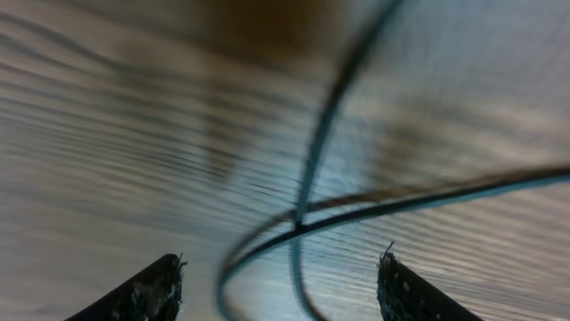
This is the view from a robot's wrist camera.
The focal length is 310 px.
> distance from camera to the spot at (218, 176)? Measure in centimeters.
Roughly 11.1cm from the viewpoint.
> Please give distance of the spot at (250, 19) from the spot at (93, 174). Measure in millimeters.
About 85mm, straight-line.
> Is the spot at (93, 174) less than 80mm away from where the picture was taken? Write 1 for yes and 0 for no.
0
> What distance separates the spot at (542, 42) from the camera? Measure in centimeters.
About 7.8cm from the camera.
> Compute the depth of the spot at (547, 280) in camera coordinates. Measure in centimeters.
About 12.4cm from the camera.
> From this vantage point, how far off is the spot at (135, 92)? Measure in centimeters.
I'd say 9.6cm.
